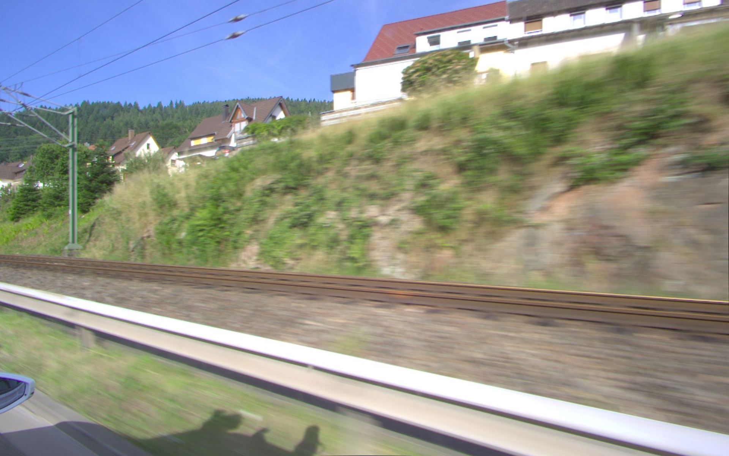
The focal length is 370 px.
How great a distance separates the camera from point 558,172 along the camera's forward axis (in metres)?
8.11

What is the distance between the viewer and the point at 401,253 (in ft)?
31.9

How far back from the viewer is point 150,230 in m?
16.5

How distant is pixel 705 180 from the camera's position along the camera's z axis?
22.4ft

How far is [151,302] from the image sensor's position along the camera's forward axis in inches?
239

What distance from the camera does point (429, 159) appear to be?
34.0ft

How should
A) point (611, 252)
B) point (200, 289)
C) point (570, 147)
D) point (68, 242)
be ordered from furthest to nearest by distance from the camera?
point (68, 242)
point (570, 147)
point (611, 252)
point (200, 289)

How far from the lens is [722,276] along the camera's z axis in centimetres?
630

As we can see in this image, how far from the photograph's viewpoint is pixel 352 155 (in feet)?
38.9

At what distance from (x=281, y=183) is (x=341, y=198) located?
105 inches

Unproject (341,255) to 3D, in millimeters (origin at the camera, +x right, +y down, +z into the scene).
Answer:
(-688, 565, 10787)

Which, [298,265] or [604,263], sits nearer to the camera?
[604,263]

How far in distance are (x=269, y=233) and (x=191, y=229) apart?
12.3ft

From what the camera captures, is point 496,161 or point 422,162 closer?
point 496,161

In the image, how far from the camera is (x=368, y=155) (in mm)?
11212

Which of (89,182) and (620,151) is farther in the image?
(89,182)

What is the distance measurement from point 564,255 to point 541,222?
33.6 inches

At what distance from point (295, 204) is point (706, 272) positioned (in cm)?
1009

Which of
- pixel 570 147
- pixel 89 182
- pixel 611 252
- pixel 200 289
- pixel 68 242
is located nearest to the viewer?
pixel 200 289

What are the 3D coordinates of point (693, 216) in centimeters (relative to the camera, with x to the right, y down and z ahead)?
(594, -33, 674)

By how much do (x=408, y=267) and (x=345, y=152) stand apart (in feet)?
14.5

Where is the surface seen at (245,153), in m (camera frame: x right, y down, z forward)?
(-4.94, -3.23, 15.41)

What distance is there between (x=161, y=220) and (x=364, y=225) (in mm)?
10254
